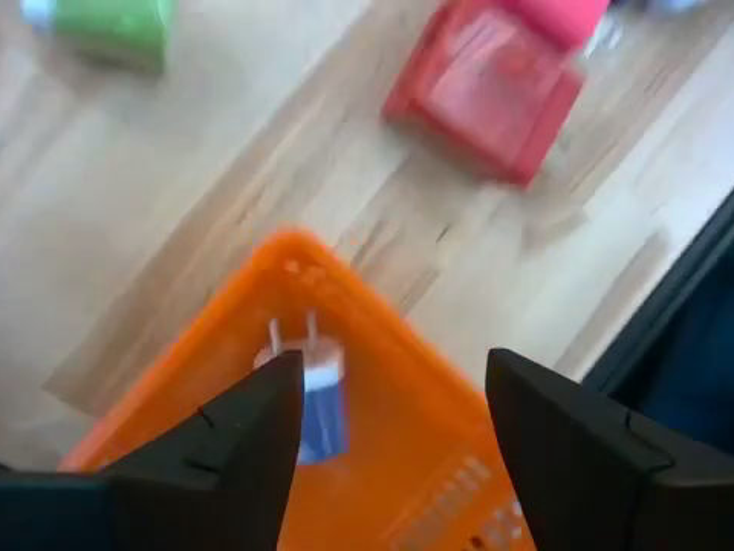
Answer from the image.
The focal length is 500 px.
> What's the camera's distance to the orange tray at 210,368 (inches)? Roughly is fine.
Roughly 7 in.
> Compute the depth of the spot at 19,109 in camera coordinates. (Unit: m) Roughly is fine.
0.14 m, roughly.
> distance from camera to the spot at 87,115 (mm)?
Depth: 151 mm.
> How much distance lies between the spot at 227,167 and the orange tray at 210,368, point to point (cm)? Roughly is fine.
About 7 cm apart.
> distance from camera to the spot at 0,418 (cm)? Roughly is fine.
It's roughly 16 cm from the lens.
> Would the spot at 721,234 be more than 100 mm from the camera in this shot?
Yes.
